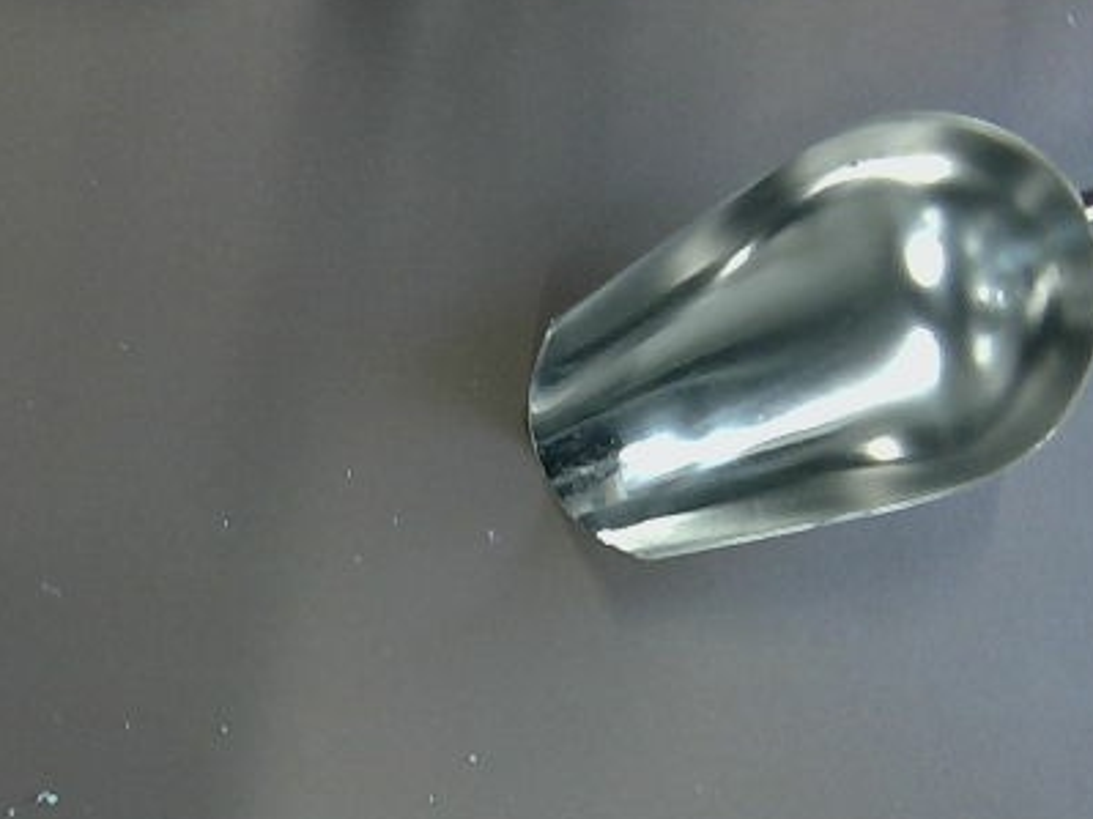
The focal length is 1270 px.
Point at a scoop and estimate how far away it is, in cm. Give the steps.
Pixel: (872, 330)
Opposite edges: (848, 132), (1012, 461)
Span in pixels = √((1012 - 848)² + (461 - 132)²) = 368 px
True span ≈ 9.6 cm
Distance from the camera = focal length · true span / span in pixels = 1270 · 9.6 / 368 = 33.1 cm
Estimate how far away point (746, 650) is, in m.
0.36
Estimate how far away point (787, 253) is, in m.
0.34
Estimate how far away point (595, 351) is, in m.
0.34
